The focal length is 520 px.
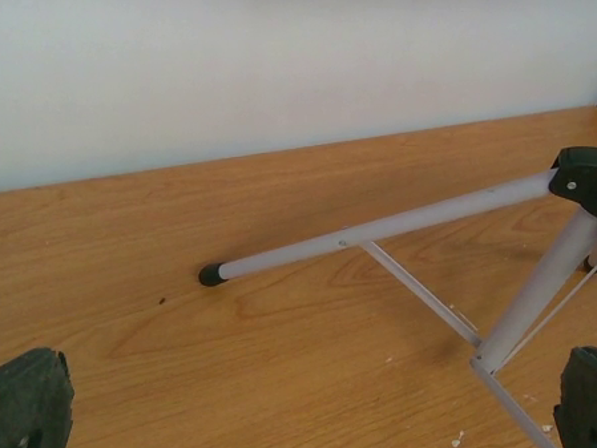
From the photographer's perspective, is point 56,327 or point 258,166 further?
point 258,166

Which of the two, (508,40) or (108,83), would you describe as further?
(508,40)

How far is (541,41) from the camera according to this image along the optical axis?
0.685 m

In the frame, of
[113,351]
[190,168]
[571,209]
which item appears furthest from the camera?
[571,209]

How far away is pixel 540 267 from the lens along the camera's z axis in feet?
1.066

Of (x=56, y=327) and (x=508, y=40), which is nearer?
(x=56, y=327)

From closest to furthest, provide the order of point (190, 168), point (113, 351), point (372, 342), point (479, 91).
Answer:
point (113, 351)
point (372, 342)
point (190, 168)
point (479, 91)

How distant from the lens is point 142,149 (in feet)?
1.803

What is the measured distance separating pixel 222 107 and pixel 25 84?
0.618 feet

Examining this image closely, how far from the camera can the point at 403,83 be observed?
0.634 meters

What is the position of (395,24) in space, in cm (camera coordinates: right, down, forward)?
(10.9, -22.3, 56.6)

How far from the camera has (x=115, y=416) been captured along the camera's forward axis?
1.239 ft

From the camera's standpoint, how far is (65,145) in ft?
1.672

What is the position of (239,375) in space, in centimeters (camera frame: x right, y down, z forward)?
(-4.6, 11.8, 41.4)

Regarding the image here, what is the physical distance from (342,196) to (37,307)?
31.7 cm

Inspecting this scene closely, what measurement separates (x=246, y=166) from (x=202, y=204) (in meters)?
0.079

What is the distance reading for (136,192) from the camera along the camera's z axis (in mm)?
533

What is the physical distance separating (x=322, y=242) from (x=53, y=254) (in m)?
0.247

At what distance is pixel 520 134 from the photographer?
729mm

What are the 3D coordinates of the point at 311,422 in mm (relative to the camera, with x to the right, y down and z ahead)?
(10, 147, 397)

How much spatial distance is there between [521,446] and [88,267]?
385 mm

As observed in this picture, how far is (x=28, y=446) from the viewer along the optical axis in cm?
8.5

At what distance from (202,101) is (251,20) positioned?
99mm
